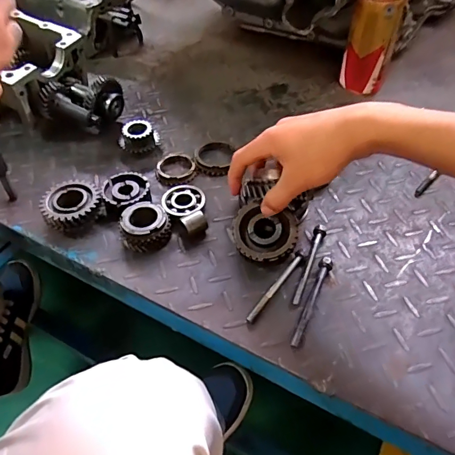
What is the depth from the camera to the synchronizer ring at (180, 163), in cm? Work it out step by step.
Opposite edges: (155, 169), (197, 169)
Physical size across the line of sight ≈ 5.4 cm
Size in the image = 197 - 155 = 42 px
Focal length ≈ 420 px
Depth = focal length × physical size / size in the image = 420 × 5.4 / 42 = 54.0 cm
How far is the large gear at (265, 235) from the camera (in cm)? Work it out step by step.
Opposite edges: (232, 231), (298, 231)
Physical size across the line of sight ≈ 6.9 cm
Size in the image = 298 - 232 = 66 px
Depth = focal length × physical size / size in the image = 420 × 6.9 / 66 = 43.9 cm
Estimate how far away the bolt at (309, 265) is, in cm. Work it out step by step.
Opposite edges: (322, 225), (296, 306)
Physical size across the line of sight ≈ 8.8 cm
Size in the image = √((322 - 296)² + (306 - 225)²) = 85 px
Depth = focal length × physical size / size in the image = 420 × 8.8 / 85 = 43.5 cm
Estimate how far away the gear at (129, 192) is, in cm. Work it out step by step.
Opposite edges: (102, 199), (148, 181)
Physical size across the line of sight ≈ 5.9 cm
Size in the image = √((148 - 102)² + (199 - 181)²) = 49 px
Depth = focal length × physical size / size in the image = 420 × 5.9 / 49 = 50.6 cm
